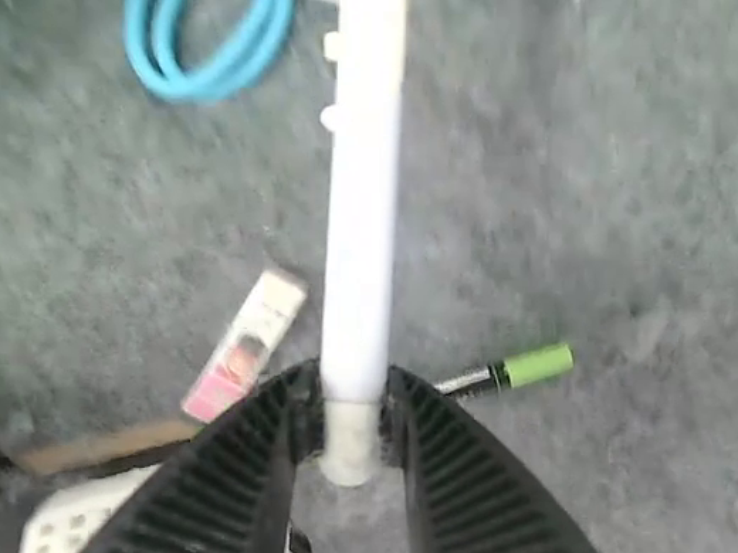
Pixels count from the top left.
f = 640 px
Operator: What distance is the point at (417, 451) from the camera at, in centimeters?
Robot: 10.7
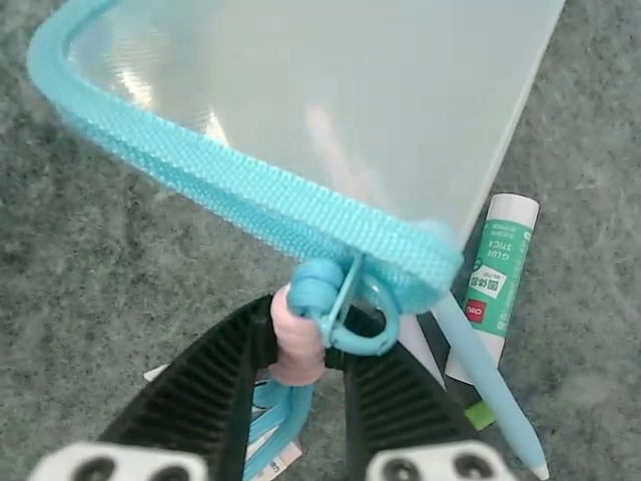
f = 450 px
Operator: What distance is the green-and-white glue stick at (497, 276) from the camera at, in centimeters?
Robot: 18.9
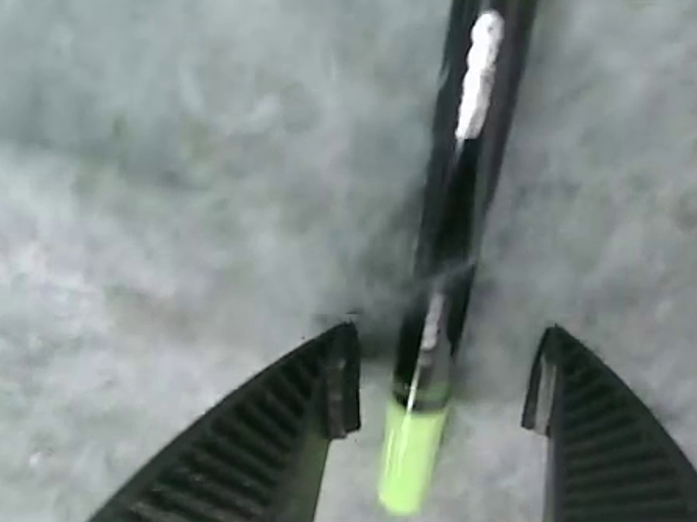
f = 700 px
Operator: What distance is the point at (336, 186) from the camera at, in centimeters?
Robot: 10.9
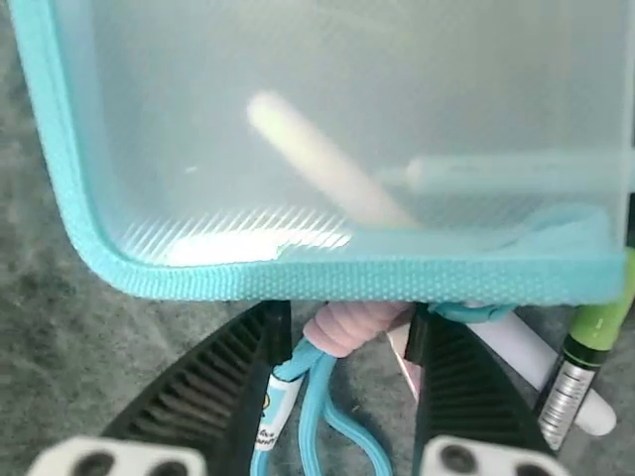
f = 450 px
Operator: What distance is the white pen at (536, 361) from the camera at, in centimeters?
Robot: 13.8
